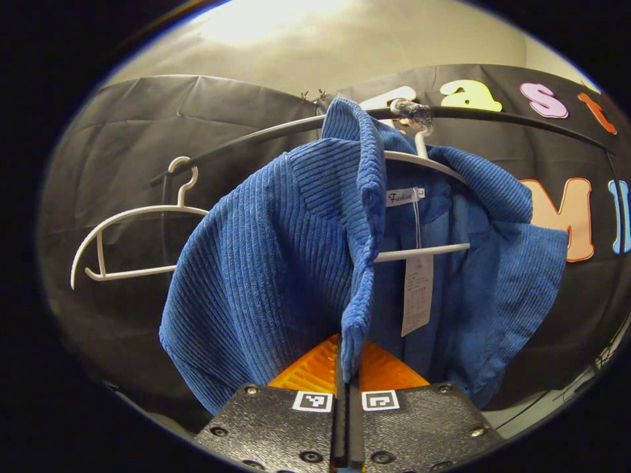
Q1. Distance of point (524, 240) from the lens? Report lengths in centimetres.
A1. Approx. 11.0 centimetres

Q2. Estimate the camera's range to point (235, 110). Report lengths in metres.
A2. Approx. 0.653 metres

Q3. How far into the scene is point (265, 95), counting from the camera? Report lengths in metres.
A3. Approx. 0.770 metres

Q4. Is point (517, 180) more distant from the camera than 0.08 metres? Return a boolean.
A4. True

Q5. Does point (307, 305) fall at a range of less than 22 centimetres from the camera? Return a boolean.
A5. True

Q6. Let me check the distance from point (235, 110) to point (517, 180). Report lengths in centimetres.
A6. Approx. 90.0 centimetres

